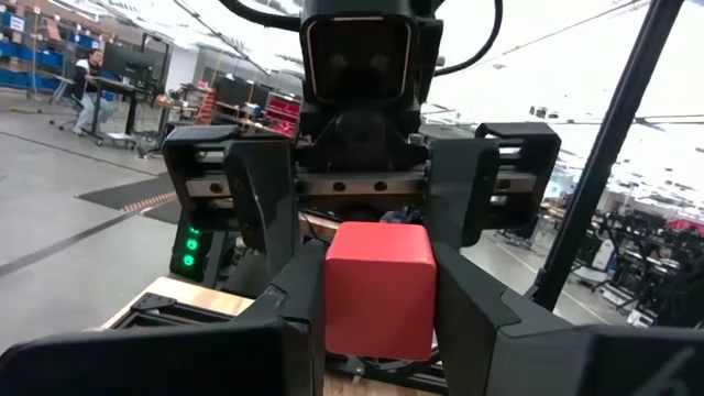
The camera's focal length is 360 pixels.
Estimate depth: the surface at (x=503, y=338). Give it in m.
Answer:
0.061 meters.
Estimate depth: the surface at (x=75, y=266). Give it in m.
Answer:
2.239 meters.
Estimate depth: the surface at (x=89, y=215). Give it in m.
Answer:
2.965 meters.
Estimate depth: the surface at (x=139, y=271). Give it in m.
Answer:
2.416 meters.
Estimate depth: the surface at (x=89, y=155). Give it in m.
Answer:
4.530 meters.
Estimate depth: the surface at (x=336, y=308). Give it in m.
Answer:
0.094 meters.
